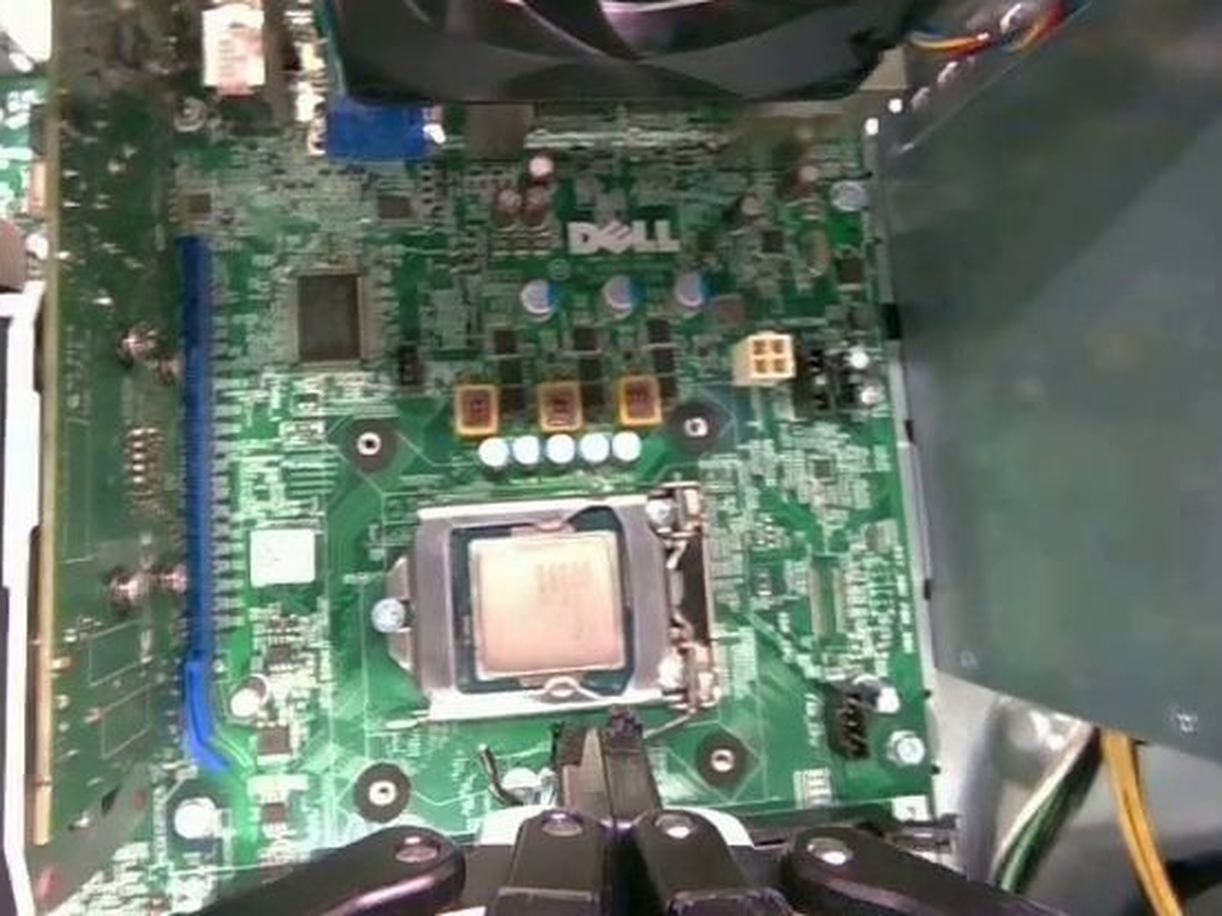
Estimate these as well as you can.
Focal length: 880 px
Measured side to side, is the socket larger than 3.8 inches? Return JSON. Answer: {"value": false}
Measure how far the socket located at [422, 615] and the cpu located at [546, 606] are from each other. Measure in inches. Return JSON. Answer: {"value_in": 1.1}
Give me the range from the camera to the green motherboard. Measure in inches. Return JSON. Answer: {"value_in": 8.1}
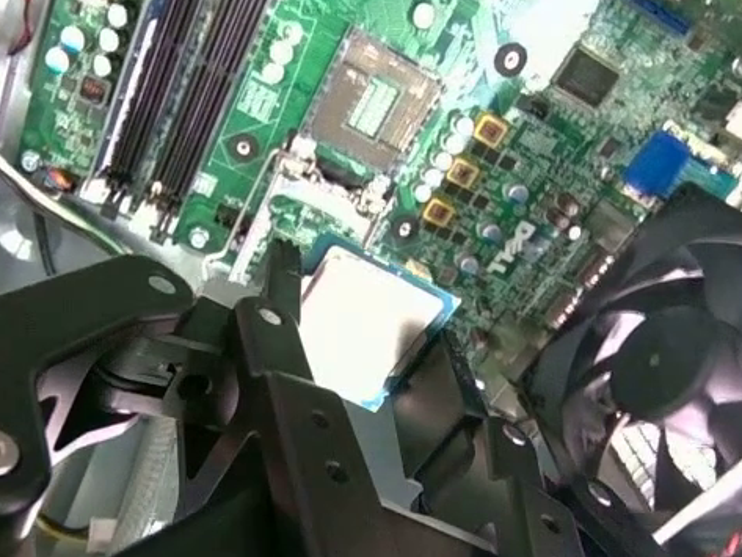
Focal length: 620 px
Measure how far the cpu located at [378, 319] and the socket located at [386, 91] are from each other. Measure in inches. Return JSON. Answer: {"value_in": 4.9}
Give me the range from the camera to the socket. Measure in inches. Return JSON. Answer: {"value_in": 9.2}
